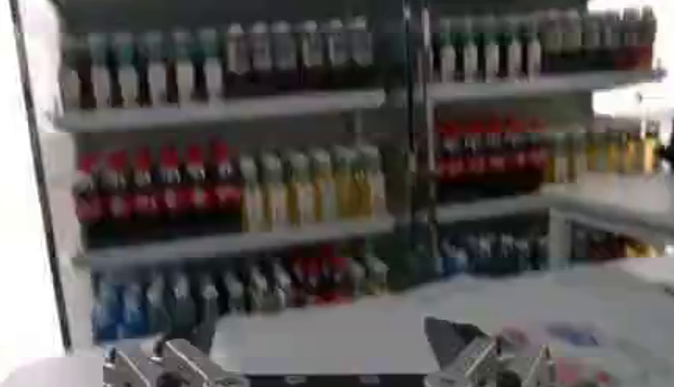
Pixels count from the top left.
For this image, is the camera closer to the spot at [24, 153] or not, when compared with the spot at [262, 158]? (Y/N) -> N
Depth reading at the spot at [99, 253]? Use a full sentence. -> Measured from the camera, the spot at [99, 253] is 1.20 m away.
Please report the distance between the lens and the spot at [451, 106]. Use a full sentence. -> The spot at [451, 106] is at a depth of 1.59 m.
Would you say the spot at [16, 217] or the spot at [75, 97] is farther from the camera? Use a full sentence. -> Of the spot at [16, 217] and the spot at [75, 97], the more remote from the camera is the spot at [16, 217].
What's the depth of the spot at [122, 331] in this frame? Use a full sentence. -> The estimated depth of the spot at [122, 331] from the camera is 1.24 m.
